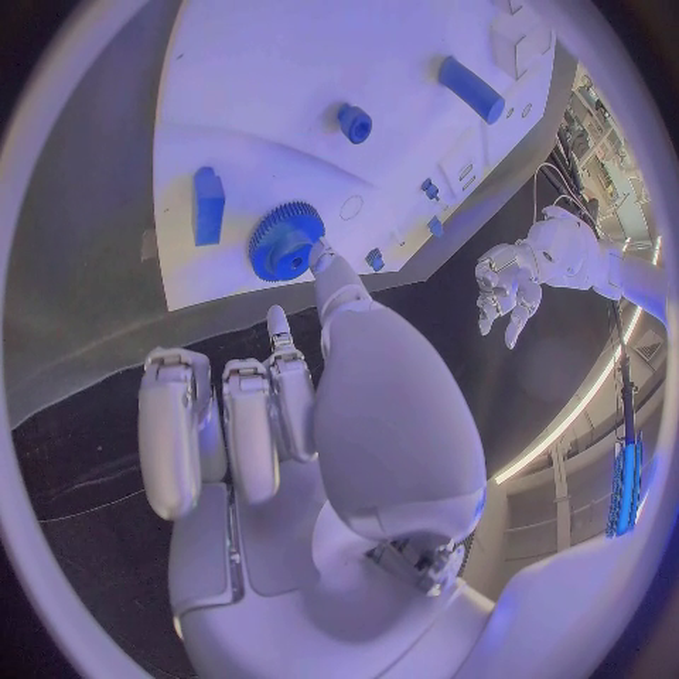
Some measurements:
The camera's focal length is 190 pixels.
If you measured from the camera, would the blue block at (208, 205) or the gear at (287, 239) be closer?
The blue block

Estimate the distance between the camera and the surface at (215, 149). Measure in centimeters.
About 6.3 cm

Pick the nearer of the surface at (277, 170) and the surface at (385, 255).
The surface at (277, 170)

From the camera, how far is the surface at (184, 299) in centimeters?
About 12.4 cm

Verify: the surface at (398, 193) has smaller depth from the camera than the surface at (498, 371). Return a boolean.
True

